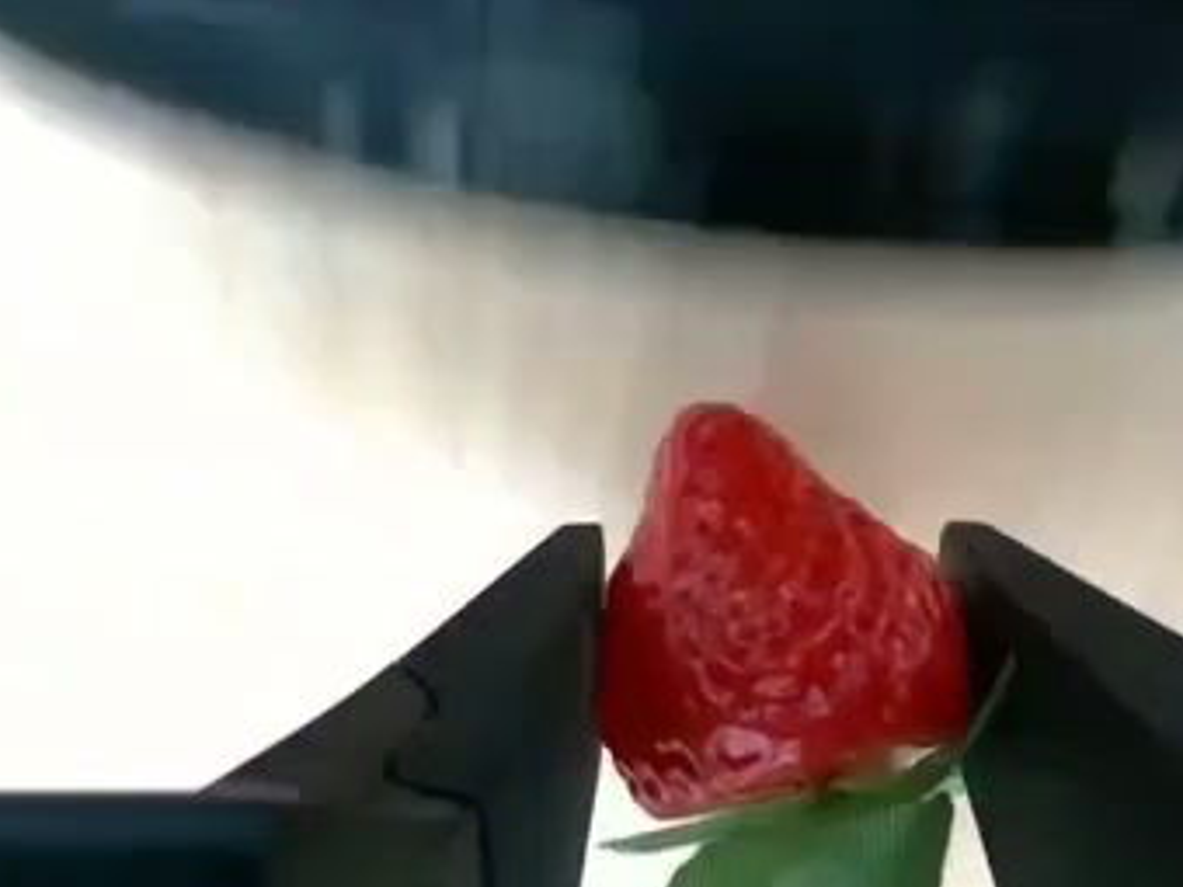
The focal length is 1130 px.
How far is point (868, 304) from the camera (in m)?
0.114
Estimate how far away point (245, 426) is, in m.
0.122
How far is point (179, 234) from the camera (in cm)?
11.7
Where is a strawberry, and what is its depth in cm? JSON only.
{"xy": [784, 638], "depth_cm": 8.7}
